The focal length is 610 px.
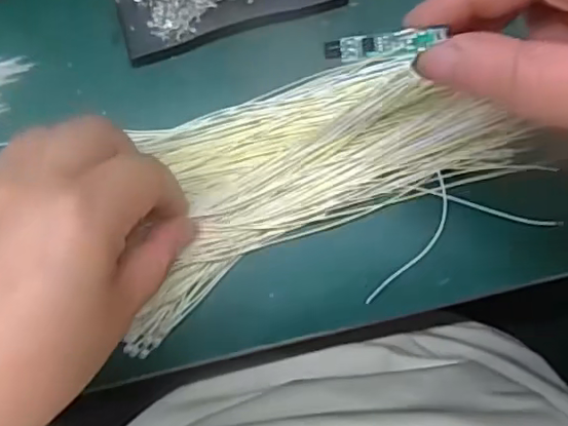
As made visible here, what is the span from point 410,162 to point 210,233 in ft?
0.297

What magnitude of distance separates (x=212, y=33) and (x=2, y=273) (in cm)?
14.5

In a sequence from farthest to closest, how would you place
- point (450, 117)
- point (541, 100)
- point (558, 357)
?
point (558, 357)
point (450, 117)
point (541, 100)

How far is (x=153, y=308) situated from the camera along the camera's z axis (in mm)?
262

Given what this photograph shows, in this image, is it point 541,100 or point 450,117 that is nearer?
point 541,100

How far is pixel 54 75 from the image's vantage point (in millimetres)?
274

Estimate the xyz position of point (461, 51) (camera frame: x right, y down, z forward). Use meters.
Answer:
(0.051, -0.047, 0.183)

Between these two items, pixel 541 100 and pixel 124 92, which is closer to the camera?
pixel 541 100

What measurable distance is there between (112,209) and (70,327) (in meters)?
0.040

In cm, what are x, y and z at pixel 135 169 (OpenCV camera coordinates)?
(-5.3, -1.5, 21.1)

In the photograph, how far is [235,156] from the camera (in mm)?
267

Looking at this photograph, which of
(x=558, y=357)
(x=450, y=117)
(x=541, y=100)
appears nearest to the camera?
(x=541, y=100)

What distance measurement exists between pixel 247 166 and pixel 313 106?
0.039 metres

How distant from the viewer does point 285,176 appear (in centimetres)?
26.5

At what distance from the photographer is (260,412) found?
32.2cm

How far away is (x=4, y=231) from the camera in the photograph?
18.1cm

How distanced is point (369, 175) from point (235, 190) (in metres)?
0.058

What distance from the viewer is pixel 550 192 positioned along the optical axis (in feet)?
0.986

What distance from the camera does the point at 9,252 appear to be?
178mm

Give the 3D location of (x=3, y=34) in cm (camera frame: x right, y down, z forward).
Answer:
(-13.2, -8.5, 27.6)

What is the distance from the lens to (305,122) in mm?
268

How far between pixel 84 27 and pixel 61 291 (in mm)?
147

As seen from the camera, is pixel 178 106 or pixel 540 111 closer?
pixel 540 111
